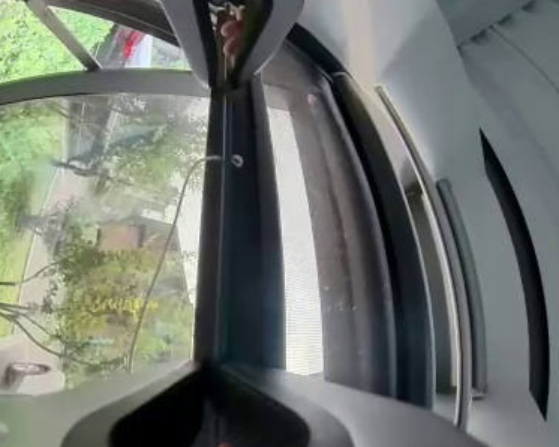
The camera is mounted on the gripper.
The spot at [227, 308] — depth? 4.3 inches
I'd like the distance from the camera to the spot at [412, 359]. 9.4 inches
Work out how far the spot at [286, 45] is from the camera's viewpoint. 14.6 inches
